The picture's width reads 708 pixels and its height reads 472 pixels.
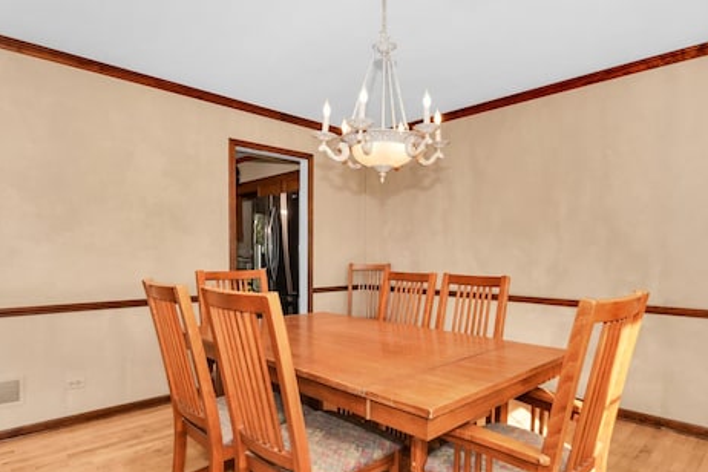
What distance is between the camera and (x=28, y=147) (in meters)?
2.99

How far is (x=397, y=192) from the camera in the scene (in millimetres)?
4707

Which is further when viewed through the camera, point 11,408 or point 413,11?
point 11,408

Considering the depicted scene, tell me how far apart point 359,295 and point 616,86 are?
305 cm

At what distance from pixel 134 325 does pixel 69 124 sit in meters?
1.47

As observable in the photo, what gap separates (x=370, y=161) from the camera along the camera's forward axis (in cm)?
222

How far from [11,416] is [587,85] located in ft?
14.7

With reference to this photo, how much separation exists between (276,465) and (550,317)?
2573mm

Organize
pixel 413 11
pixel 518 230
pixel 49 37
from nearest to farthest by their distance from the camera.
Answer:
pixel 413 11 < pixel 49 37 < pixel 518 230

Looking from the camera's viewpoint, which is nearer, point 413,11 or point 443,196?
point 413,11

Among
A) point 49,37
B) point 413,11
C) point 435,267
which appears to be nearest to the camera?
point 413,11

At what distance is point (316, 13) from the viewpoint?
244cm

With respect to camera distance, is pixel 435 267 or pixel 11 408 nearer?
pixel 11 408

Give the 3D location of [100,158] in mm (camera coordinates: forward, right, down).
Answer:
(3250, -1764, -547)

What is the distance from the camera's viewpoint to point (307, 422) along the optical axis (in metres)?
1.85

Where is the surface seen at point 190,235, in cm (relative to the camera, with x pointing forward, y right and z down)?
(367, -130, -1)

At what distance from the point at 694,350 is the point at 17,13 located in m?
4.50

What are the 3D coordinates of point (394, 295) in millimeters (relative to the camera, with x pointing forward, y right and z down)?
(2905, 280, 390)

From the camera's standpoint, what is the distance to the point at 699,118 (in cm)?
264

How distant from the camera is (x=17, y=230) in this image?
2.96 m

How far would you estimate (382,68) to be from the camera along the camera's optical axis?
3.11 m

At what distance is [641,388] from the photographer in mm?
2862

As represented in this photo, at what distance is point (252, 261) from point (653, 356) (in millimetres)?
4254
